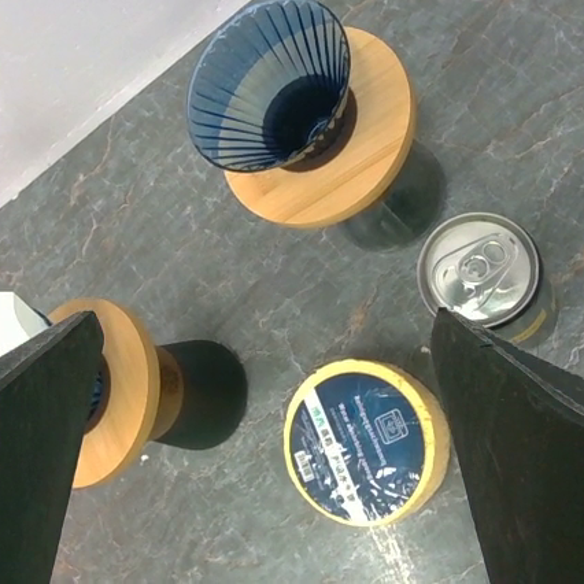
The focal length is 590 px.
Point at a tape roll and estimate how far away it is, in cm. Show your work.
Position in the image: (366, 427)
Endpoints: (366, 361), (366, 525)
Size in pixels = 525 - 361 = 164 px
Physical size ≈ 10.3 cm
Distance from the camera = focal length * physical size / size in pixels = 590 * 10.3 / 164 = 37.1 cm
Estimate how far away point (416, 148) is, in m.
0.457
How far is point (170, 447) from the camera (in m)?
0.507
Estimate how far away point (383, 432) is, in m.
0.380
